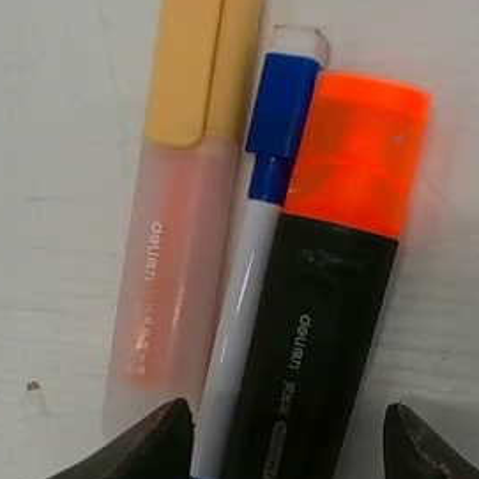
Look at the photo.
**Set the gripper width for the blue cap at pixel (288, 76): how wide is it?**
12 mm

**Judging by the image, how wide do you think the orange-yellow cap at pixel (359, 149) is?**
25 mm

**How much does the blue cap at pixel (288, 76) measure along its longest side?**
32 mm

